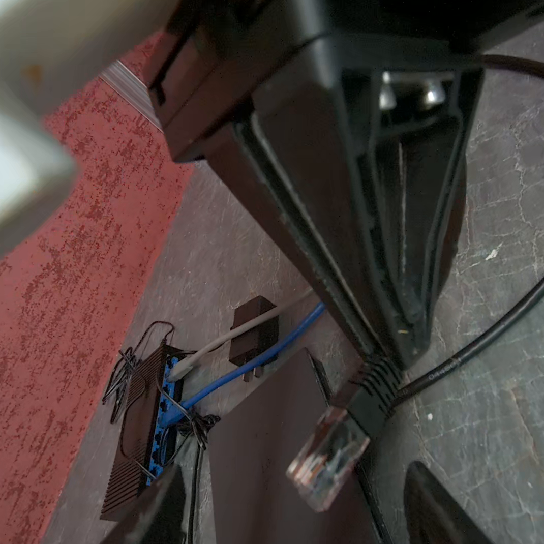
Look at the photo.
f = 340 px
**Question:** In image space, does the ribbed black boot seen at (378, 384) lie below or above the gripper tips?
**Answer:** Above.

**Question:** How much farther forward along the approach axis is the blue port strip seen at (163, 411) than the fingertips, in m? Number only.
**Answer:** 0.190

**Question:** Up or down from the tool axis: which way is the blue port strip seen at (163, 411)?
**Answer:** down

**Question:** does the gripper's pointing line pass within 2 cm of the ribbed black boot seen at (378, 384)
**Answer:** No.

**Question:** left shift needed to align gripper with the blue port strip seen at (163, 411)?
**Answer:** Yes.

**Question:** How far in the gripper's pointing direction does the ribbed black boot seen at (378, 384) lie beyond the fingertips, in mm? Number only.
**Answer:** 15

